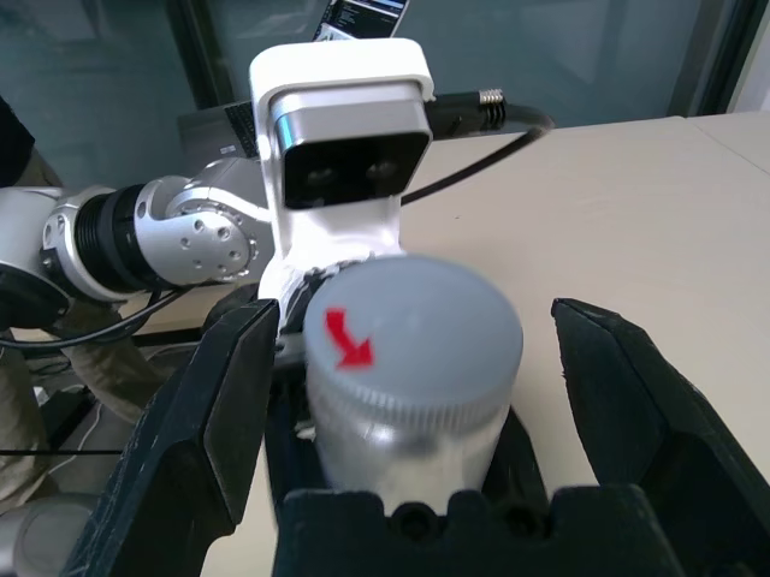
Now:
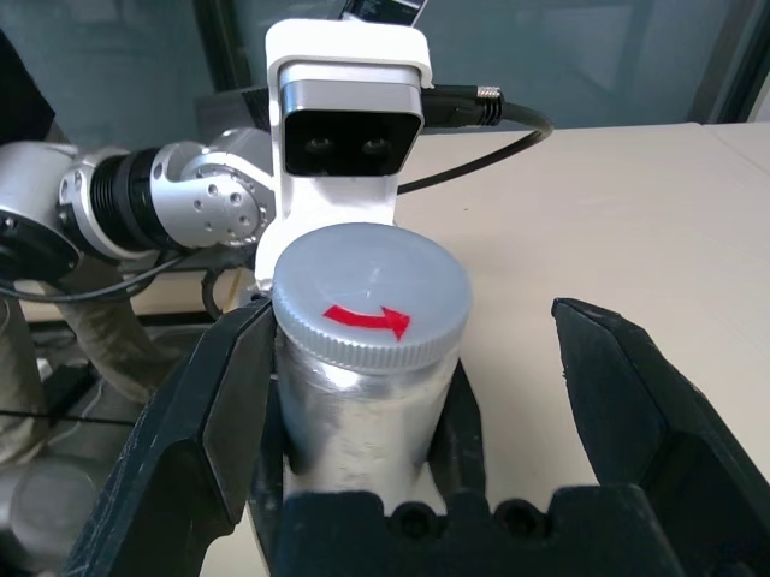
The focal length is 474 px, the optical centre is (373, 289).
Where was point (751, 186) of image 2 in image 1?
[742, 176]
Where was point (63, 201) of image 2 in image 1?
[47, 246]
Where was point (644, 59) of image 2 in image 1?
[624, 51]
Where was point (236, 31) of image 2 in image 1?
[215, 45]
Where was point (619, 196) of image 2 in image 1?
[612, 193]
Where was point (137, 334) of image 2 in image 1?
[133, 356]
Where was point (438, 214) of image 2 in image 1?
[432, 222]
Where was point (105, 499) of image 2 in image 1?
on the gripper
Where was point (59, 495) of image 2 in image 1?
[63, 535]
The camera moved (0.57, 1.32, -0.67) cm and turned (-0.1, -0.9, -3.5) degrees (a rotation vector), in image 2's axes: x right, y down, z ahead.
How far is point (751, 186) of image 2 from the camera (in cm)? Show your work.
In image 1: (742, 176)
Lens distortion: too large to triangulate
Estimated depth ≈ 56.9 cm
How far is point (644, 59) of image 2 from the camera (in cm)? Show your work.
In image 1: (624, 51)
Lens distortion: small
Corrected for the turn = (624, 51) rotated by (0.1, 0.9, 3.5) degrees = (648, 64)
Parallax in y = 64 - 59 = 5 px, too small to triangulate
Estimated depth ≈ 103.4 cm
